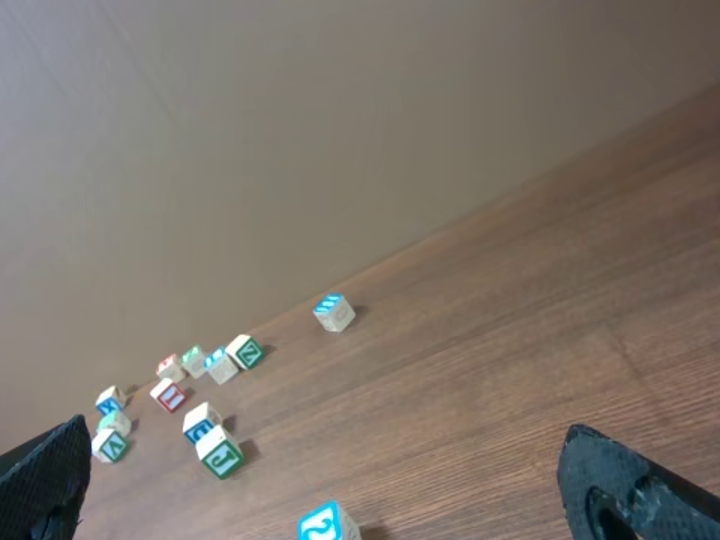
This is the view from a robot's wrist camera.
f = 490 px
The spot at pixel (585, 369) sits 32.7 cm from the camera.
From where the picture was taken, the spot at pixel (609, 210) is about 46.2 cm away.
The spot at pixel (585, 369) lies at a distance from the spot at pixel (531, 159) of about 33.1 cm.
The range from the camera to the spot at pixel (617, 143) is 56.3 cm.
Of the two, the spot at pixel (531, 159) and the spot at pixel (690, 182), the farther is the spot at pixel (531, 159).
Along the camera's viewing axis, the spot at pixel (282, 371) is 53.8 cm out.
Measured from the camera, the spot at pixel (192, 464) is 47.8 cm away.
